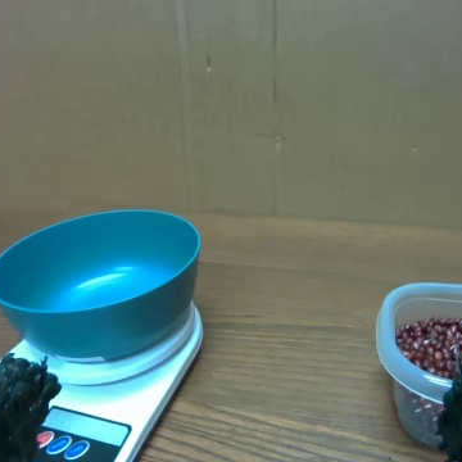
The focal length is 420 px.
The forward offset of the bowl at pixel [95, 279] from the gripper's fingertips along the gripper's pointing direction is 280 millimeters.
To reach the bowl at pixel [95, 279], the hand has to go left.
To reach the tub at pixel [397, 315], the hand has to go right.
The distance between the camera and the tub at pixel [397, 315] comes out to 314 millimeters.
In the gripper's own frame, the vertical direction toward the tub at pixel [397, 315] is down.
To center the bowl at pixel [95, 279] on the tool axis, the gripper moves 156 millimeters to the left and 144 millimeters down.
